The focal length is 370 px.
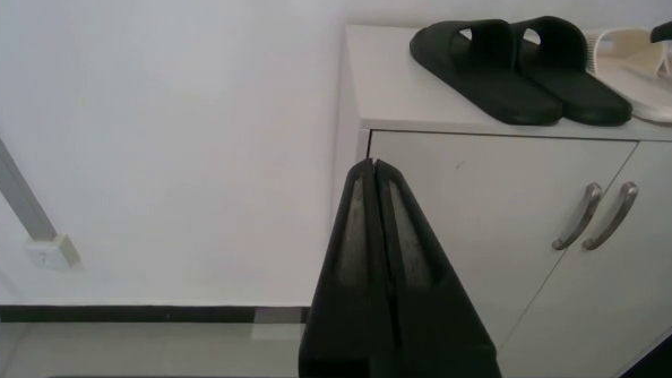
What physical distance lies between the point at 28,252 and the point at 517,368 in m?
0.90

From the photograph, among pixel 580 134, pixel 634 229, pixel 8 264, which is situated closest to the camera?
pixel 580 134

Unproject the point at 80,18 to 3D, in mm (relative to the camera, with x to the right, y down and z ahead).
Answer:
(-333, -222, 477)

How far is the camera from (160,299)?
832 mm

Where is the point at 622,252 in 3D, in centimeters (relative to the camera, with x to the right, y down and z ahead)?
(32.5, 7.3, 40.2)

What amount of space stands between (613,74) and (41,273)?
1.02 meters

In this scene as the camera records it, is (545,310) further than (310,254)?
No

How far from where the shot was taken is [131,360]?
2.676 feet

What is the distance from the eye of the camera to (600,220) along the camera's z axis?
1.192 feet

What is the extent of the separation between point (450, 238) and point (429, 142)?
0.400ft

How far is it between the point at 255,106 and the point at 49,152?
0.35 meters

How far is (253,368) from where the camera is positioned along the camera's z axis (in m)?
0.82

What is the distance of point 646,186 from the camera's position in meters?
0.34

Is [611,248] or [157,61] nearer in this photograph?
[611,248]

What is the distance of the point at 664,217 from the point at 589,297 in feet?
0.46

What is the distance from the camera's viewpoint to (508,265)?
0.40 m

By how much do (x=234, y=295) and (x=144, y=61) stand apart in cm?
53.3

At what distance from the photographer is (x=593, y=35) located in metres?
0.36

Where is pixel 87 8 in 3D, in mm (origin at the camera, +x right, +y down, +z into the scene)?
(-319, -232, 470)

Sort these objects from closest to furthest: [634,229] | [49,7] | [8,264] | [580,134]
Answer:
[580,134]
[634,229]
[49,7]
[8,264]

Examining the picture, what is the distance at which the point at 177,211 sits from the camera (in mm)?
675

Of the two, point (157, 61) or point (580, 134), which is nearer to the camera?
point (580, 134)

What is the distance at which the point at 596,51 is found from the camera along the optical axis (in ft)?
1.25
